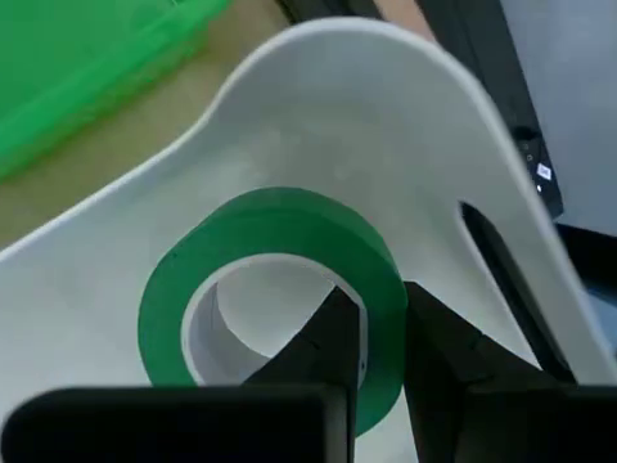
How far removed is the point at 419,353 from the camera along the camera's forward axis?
0.262ft

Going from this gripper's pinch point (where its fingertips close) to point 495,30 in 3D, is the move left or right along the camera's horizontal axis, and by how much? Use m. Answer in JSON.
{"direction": "right", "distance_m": 0.043}

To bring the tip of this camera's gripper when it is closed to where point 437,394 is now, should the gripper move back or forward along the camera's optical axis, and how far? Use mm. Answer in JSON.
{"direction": "back", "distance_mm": 38}

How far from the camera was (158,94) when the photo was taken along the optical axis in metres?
0.130

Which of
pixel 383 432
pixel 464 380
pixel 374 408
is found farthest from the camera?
pixel 383 432

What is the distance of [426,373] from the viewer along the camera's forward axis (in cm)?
7.6

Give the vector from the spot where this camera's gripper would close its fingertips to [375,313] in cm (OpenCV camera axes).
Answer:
(-0.4, 0.0, -1.6)

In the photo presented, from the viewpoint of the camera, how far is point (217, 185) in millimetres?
134

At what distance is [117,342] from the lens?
0.460 ft

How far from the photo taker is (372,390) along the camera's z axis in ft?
0.316

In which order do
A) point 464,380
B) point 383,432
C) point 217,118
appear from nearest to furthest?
1. point 464,380
2. point 217,118
3. point 383,432

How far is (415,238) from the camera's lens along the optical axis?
0.466ft

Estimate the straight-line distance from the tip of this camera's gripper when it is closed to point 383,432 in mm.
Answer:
69

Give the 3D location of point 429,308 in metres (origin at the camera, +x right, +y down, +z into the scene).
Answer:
(0.026, 0.016, 0.086)

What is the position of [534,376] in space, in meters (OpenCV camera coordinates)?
(0.033, 0.021, 0.058)

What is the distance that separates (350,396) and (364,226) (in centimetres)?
4.1

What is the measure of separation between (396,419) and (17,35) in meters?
0.168

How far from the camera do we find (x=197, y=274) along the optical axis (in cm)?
9.5

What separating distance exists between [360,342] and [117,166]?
0.313 ft

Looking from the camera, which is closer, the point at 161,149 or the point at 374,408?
the point at 374,408

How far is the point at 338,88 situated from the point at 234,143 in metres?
0.037

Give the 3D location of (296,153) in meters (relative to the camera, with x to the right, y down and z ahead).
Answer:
(-0.004, -0.025, 0.135)

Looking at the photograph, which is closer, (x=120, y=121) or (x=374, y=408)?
(x=374, y=408)

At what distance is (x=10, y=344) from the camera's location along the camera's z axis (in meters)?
0.139

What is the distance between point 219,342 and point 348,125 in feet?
0.252

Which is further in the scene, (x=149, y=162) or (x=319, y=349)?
(x=149, y=162)

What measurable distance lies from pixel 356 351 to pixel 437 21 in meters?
0.106
